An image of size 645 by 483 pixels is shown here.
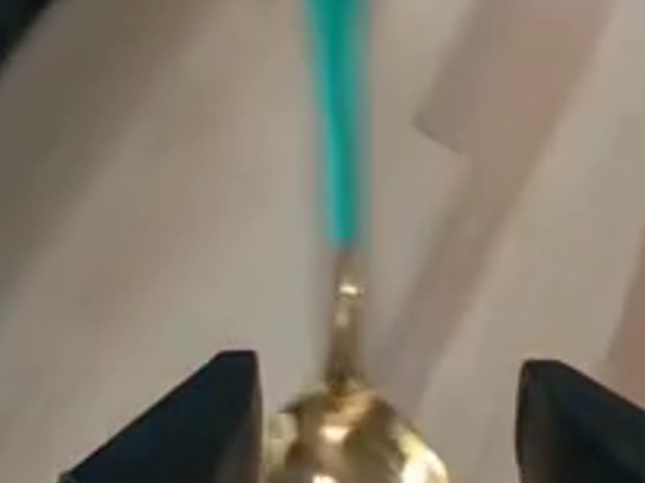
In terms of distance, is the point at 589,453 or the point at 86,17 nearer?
the point at 589,453

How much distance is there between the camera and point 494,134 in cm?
20.2

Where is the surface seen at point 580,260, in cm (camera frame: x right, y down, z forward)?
(5.0, 0.4, 19.9)

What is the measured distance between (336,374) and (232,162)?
4.2 cm

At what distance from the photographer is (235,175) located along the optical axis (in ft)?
0.603

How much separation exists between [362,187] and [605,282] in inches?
2.03

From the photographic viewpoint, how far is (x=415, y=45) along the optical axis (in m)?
0.203

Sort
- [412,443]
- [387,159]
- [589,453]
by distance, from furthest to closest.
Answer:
[387,159], [412,443], [589,453]

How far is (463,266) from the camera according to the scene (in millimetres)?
192

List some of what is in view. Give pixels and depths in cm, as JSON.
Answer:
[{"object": "green handle", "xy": [333, 33], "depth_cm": 19.8}]

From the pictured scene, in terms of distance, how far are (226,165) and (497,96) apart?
0.058 m

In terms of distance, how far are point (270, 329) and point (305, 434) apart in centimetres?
2.0

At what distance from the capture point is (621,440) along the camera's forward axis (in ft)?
0.278

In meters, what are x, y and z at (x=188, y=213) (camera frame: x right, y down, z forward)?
(-0.023, -0.005, 0.179)

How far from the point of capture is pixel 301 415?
171 millimetres

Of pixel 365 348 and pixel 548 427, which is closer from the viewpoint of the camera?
pixel 548 427

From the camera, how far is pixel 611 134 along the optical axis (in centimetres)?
21.0

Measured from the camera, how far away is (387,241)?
0.189 metres
